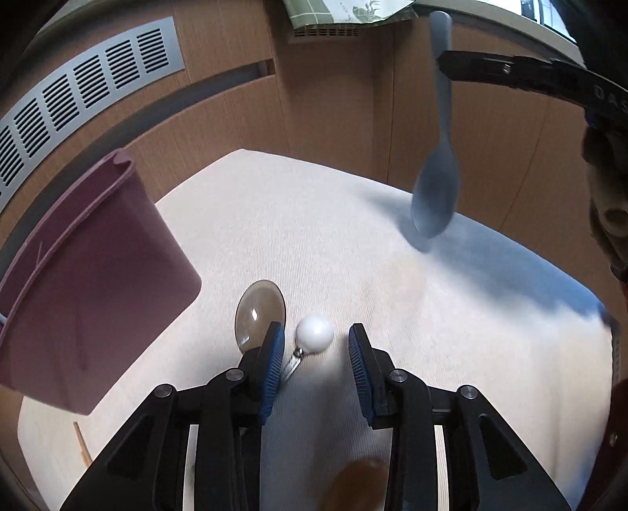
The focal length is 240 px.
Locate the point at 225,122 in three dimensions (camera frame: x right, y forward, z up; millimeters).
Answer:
(-123, 274, 197)

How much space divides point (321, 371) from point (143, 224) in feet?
0.434

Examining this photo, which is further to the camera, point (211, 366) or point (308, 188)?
point (308, 188)

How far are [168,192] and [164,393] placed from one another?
0.270 metres

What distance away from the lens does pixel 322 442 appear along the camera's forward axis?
108 millimetres

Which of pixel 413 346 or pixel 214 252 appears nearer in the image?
pixel 413 346

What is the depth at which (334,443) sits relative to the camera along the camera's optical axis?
0.107m

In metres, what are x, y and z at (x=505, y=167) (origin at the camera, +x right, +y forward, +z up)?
(0.518, 0.462, 0.266)

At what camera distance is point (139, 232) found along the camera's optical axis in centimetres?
10.7

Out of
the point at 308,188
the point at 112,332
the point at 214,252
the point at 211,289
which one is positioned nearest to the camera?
the point at 112,332

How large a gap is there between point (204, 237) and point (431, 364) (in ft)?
0.686

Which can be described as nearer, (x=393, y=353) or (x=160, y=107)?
(x=393, y=353)

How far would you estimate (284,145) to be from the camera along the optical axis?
394mm

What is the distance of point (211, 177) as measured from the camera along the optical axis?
0.266m

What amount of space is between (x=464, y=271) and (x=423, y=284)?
4.1 cm

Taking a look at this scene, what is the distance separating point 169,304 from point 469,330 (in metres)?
0.211

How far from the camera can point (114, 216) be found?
9.0cm

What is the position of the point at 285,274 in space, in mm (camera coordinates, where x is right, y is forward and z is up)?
(-21, 175, -6)

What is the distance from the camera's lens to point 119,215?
92 mm

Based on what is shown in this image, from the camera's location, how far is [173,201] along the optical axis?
243mm

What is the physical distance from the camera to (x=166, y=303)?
146mm

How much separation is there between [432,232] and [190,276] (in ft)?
0.582

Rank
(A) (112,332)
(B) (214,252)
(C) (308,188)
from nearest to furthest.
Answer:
(A) (112,332) → (B) (214,252) → (C) (308,188)
